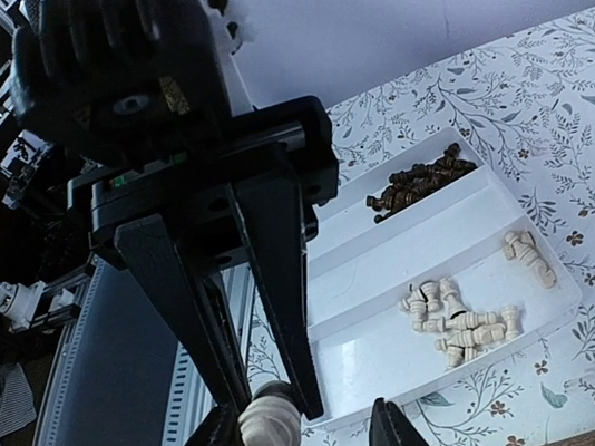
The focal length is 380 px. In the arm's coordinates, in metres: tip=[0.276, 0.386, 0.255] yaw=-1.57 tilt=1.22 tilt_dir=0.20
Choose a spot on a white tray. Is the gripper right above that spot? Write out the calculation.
White tray: at (364, 262)
Where the gripper would land: (302, 420)
Error right in the picture ≈ -0.052 m, after correcting for the viewing angle (in raw pixels, the point is right of the landing spot)
Error up in the picture ≈ 0.226 m
Picture right, in the arm's axes = (cos(yaw), sin(yaw)) = (cos(-1.57), sin(-1.57)) = (0.001, -1.000)
Picture up, in the arm's axes = (-sin(yaw), cos(yaw)) = (1.000, 0.001)
Move = error right × picture right + error up × picture up = -0.052 × (0.001, -1.000) + 0.226 × (1.000, 0.001) = (0.226, 0.052) m
New position = tip + move = (0.276, 0.386) + (0.226, 0.052) = (0.502, 0.438) m
Distance to move = √(0.226² + 0.052²) = 0.232 m
Lined up (within 0.02 m)? 0.232 ≥ 0.02, so no
